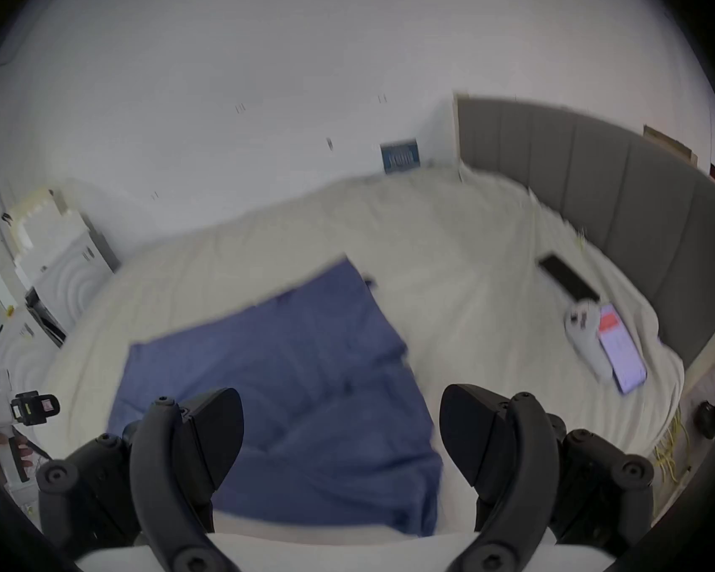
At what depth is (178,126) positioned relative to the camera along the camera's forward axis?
734 millimetres

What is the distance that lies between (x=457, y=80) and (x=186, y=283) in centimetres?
140.1

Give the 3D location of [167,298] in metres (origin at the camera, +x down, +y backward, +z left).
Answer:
(0.042, -0.583, 0.582)

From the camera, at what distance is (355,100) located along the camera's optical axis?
82.9 cm

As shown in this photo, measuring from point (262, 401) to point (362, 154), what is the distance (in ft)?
3.443

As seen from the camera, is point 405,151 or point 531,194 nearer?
point 531,194

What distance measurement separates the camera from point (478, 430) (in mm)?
75

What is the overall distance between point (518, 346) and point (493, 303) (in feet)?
0.295

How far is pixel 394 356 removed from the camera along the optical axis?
0.347 m

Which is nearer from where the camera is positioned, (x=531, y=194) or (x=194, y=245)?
(x=531, y=194)

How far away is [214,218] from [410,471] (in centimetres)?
131.1

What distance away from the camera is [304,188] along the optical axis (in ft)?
3.495

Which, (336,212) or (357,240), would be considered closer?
(357,240)

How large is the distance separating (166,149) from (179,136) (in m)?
0.105

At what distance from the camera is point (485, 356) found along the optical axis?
0.317 metres

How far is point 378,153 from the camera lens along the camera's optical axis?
39.39 inches

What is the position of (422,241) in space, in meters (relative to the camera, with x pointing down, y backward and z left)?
(-0.102, -0.537, -0.151)

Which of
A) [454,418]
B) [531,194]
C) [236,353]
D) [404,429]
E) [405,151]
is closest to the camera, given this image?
[454,418]

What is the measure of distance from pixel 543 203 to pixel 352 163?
0.818 m

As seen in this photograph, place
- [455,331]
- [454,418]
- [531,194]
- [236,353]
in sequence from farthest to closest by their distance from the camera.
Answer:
[531,194]
[236,353]
[455,331]
[454,418]

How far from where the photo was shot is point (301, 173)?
3.330 feet

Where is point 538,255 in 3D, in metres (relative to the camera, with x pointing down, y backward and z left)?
(-0.062, -0.419, -0.391)

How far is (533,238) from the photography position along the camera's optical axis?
450 millimetres
